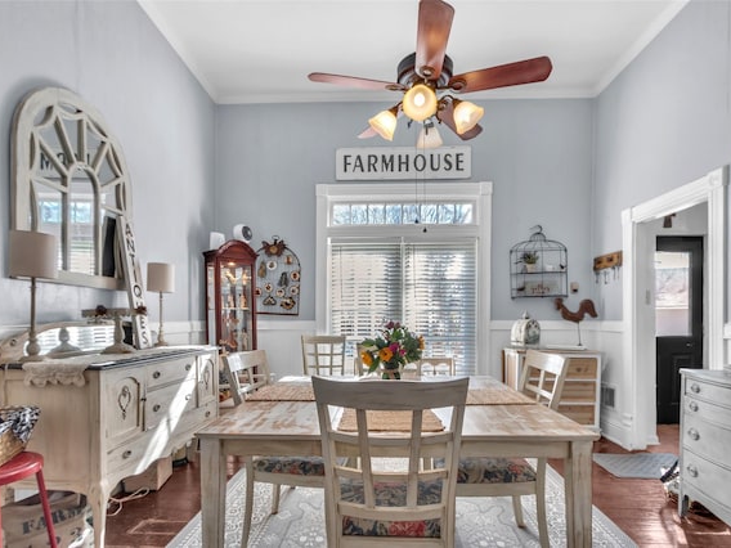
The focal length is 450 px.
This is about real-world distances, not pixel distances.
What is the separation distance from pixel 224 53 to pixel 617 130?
11.8 ft

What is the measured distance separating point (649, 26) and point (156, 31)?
12.6 ft

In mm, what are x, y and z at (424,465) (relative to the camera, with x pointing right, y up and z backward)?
(366, -1190, -2769)

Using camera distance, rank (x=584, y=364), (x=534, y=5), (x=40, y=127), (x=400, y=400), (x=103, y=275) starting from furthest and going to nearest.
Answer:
(x=584, y=364), (x=534, y=5), (x=103, y=275), (x=40, y=127), (x=400, y=400)

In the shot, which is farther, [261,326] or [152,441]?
[261,326]

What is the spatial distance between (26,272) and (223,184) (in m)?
2.89

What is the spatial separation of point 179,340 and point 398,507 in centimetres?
287

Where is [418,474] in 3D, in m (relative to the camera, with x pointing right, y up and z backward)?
(0.16, -0.61, -1.35)

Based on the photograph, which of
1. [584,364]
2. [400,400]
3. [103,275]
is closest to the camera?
[400,400]

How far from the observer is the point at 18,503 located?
6.57 ft

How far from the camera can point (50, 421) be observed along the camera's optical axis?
1946 mm

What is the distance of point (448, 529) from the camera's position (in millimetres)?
1408

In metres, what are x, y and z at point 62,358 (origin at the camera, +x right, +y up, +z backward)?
(-1.45, -0.40, -2.17)

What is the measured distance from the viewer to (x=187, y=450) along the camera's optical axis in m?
3.35

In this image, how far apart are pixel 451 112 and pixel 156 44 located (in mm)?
2407

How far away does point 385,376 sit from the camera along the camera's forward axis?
2.19 metres

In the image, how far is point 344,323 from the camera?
4602mm

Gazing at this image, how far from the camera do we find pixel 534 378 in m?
3.86

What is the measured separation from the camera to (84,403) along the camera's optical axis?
6.36 feet

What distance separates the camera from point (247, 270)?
13.9 ft

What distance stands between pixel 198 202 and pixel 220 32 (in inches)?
58.5

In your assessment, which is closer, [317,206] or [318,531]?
[318,531]

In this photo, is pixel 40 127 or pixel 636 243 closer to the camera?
pixel 40 127
